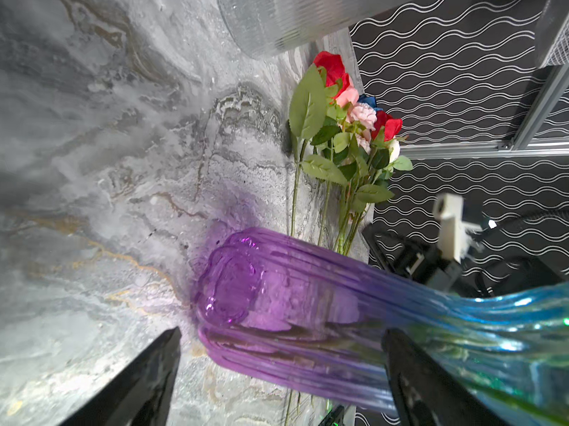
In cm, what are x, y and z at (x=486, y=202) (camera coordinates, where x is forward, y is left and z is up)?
(73.9, -62.5, 3.3)

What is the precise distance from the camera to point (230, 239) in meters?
0.20

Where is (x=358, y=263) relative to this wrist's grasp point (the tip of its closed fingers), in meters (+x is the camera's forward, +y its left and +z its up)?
(0.069, -0.052, 0.014)

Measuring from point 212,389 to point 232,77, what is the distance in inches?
9.98

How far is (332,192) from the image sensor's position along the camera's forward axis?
449mm

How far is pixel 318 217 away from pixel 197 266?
0.25 meters

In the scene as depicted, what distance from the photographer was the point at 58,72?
4.21 inches

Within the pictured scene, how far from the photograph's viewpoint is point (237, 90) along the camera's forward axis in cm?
20.8

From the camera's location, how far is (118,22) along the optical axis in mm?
125

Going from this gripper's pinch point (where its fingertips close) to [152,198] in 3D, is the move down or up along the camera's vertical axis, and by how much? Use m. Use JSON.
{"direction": "up", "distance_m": 0.055}

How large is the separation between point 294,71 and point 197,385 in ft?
1.06

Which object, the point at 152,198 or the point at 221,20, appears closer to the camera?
the point at 152,198

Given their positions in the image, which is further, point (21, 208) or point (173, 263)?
point (173, 263)

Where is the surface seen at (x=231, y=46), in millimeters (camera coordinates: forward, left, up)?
(198, 45, 134)

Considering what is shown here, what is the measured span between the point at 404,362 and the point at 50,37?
19.0 cm

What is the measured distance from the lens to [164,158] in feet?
0.51

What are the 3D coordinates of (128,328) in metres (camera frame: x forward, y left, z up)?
(0.147, 0.093, -0.065)

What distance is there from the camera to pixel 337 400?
15.0cm

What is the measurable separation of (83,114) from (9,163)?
35mm

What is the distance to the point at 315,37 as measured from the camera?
19.6cm

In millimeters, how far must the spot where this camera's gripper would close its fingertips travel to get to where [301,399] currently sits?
368

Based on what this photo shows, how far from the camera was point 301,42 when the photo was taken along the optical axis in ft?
0.66

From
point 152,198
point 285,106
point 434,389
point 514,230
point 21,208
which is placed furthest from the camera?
point 514,230

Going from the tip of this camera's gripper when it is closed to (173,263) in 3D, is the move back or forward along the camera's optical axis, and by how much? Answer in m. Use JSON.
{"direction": "forward", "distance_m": 0.072}

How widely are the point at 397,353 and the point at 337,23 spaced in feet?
0.67

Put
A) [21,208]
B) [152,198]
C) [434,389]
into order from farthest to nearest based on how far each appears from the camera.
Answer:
[152,198] > [21,208] > [434,389]

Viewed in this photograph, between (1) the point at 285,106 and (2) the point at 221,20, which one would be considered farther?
(1) the point at 285,106
